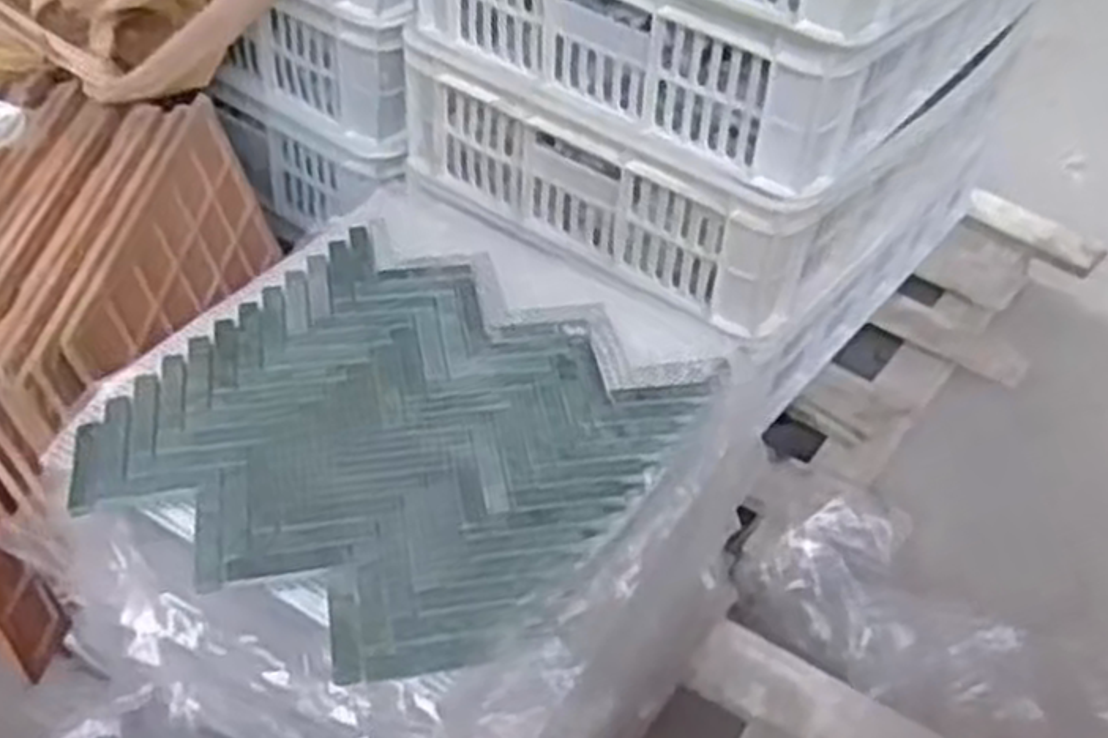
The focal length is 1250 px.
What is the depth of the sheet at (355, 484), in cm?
72.9
